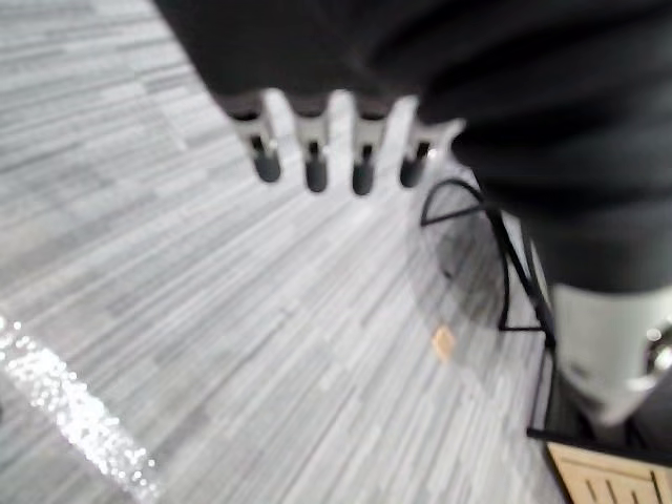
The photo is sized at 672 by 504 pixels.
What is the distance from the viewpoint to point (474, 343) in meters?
1.271

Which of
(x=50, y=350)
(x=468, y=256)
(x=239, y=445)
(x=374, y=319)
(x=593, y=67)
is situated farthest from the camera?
(x=468, y=256)

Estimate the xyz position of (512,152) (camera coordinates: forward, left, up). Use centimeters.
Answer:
(6.8, -3.6, 2.3)

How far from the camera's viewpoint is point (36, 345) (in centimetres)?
40.2

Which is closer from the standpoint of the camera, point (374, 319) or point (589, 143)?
point (589, 143)

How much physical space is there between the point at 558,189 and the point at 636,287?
93mm

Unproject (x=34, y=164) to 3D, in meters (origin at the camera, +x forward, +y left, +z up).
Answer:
(0.431, 0.428, 0.133)

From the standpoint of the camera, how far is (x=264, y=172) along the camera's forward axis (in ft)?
0.499

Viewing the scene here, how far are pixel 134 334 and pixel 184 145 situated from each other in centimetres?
33.7

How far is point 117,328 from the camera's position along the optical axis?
463 millimetres

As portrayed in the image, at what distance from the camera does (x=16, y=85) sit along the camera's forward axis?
1.398ft

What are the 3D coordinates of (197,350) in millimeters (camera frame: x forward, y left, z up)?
(536, 250, -150)

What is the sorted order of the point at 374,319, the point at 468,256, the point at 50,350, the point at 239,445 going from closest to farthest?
the point at 50,350, the point at 239,445, the point at 374,319, the point at 468,256

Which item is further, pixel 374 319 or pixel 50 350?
pixel 374 319

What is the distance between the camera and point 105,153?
0.491 m

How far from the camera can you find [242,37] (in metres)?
0.069

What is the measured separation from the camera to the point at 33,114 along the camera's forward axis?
0.437 metres

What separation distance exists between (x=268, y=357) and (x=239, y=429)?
13.1 cm

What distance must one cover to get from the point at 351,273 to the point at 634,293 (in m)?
0.719

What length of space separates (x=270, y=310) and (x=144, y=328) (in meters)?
0.225

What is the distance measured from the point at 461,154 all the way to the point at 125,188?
1.874 feet

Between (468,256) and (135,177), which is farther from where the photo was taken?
(468,256)

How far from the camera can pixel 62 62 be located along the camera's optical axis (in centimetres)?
46.7
